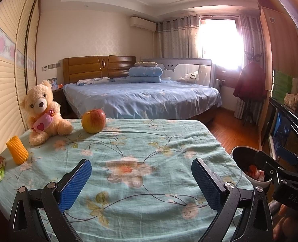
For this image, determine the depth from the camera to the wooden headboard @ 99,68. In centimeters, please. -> About 227.8 centimeters from the camera.
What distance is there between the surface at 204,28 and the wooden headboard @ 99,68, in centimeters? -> About 259.0 centimeters apart.
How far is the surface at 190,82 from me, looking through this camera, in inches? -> Approximately 79.1 inches.
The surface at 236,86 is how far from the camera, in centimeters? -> Roughly 178.1 centimeters from the viewpoint.
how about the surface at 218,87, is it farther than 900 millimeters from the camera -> yes
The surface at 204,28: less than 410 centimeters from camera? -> yes
